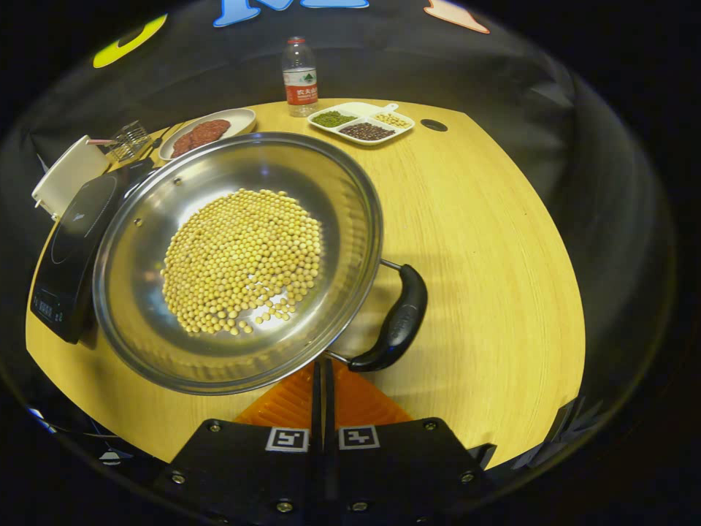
Input: I wonder if the point at (383, 382) is further away from the camera than the pot at (236, 263). (yes/no)
Output: No
Input: From where the camera sits, does the divided tray at (361, 120) lie nearer than the table at (493, 241)? (yes/no)
Output: No
Input: Tell me the distance from the camera to the point at (325, 246). I need it in millimeters.
Output: About 201 millimetres
Input: what is distance of the point at (231, 206) to the camera
I need it in millimeters.
Output: About 225 millimetres
Input: Is the point at (388, 198) less than 200 millimetres out from the lens? (yes/no)
Output: No
Input: depth of the point at (447, 226)
I need it in millimeters.
Output: About 246 millimetres
Input: What's the z-distance of the point at (437, 364) from the camera, in millimeters?
Output: About 173 millimetres
